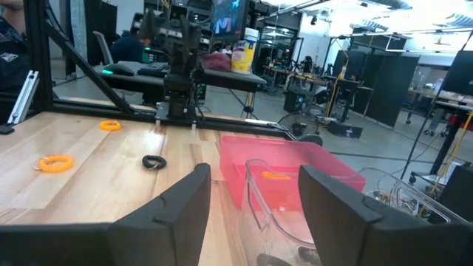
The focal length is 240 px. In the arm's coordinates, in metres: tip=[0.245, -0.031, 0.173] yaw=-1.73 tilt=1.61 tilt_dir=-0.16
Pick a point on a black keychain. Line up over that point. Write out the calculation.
Black keychain: pixel (153, 162)
Spot straight below the gripper: below the picture
Offset right in the picture ~ -0.145 m
Offset up in the picture ~ 0.358 m
Picture right, in the arm's axes = (cos(yaw), sin(yaw)) = (cos(-1.73), sin(-1.73)) = (-0.159, -0.987)
Picture up, in the arm's axes = (-sin(yaw), cos(yaw)) = (0.987, -0.159)
Move = offset right * picture right + offset up * picture up = -0.145 * (-0.159, -0.987) + 0.358 * (0.987, -0.159) = (0.376, 0.086) m
Goal = tip + move = (0.245, -0.031) + (0.376, 0.086) = (0.621, 0.055) m
Distance to move = sqrt(0.376**2 + 0.086**2) = 0.386 m
Already lined up (within 0.02 m)? 0.386 >= 0.02, so no
